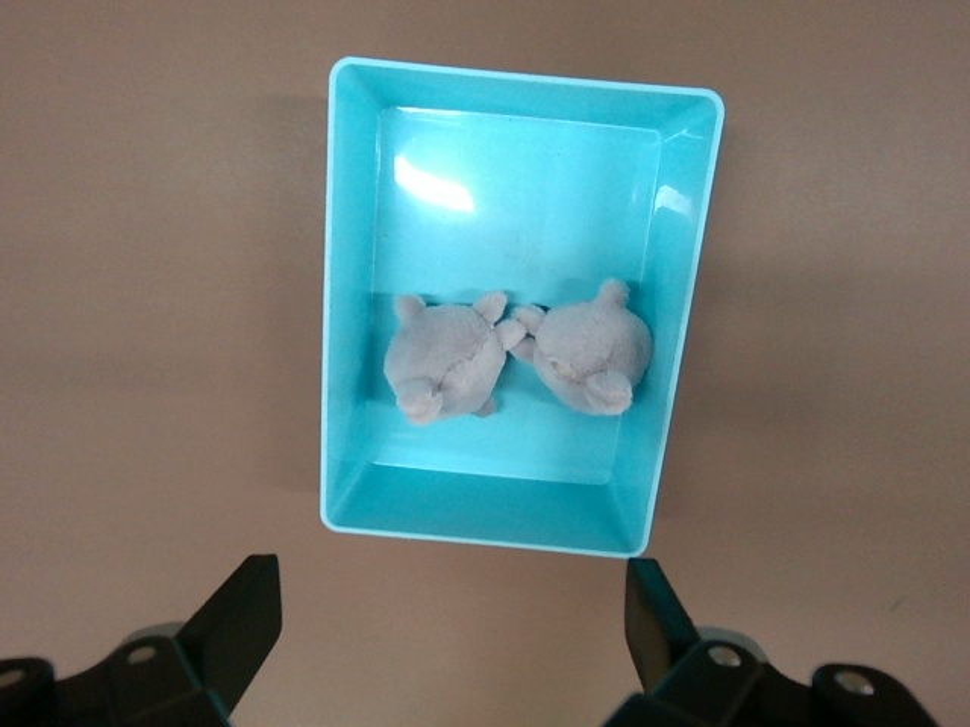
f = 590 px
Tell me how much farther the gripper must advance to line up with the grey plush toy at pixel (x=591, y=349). 0.269 meters
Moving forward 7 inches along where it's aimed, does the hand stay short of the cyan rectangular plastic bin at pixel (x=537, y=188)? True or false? true
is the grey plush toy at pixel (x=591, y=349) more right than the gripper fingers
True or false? true
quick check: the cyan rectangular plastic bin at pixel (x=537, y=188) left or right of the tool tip right
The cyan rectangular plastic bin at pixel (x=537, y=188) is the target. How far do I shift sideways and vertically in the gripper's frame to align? right by 0.047 meters; up by 0.179 meters
